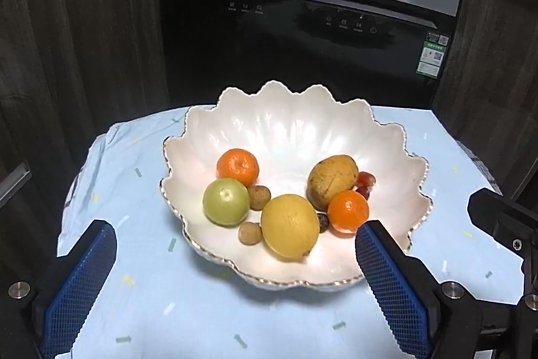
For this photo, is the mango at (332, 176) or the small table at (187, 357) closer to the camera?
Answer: The small table
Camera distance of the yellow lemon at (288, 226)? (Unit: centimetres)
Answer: 27.4 cm
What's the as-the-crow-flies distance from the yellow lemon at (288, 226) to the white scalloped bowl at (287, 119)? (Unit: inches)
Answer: 7.3 in
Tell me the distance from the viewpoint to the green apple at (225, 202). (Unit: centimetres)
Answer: 30.8 cm
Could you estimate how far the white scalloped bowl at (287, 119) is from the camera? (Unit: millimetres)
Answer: 428 mm
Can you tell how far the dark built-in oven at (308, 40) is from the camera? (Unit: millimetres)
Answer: 582 mm
